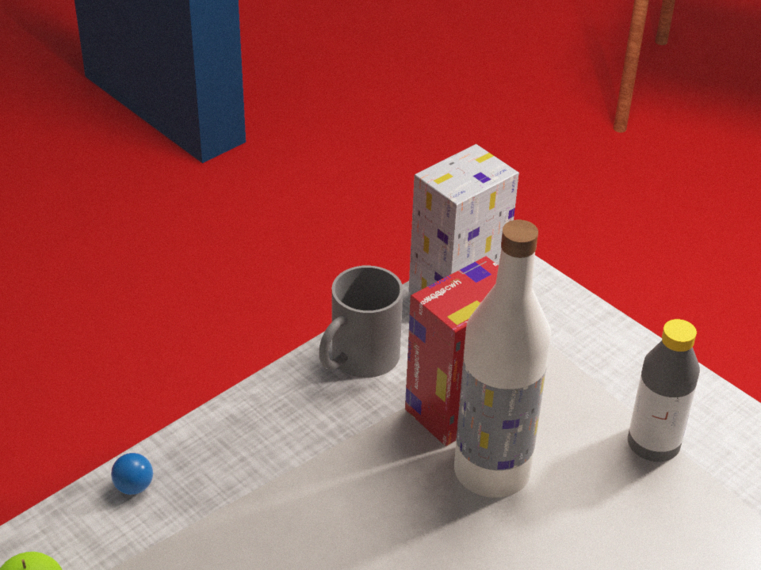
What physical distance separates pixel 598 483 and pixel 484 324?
243 millimetres

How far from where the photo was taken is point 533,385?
1207 mm

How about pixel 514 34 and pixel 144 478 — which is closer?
pixel 144 478

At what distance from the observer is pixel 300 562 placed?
4.057ft

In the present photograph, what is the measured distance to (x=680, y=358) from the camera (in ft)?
4.13

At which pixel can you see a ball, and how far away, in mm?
[131,473], 1269 mm

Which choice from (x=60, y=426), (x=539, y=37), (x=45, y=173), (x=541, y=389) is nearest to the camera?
(x=541, y=389)

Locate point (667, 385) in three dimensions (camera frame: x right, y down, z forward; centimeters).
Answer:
(27.0, 9.4, 126.7)

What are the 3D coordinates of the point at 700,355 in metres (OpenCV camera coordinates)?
(0.552, 0.122, 2.325)

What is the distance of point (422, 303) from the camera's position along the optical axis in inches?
49.97

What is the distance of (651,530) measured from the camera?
127.4 centimetres

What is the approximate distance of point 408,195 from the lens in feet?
8.68

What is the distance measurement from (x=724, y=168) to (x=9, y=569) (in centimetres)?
194.2

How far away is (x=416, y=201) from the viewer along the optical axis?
4.700ft

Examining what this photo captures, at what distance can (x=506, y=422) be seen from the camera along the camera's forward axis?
1.23 meters

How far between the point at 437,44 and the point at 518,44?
7.29 inches

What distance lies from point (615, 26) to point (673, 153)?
1.664ft

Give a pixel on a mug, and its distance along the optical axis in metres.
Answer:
[364,331], 1.376 metres

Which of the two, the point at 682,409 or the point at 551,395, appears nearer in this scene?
the point at 682,409
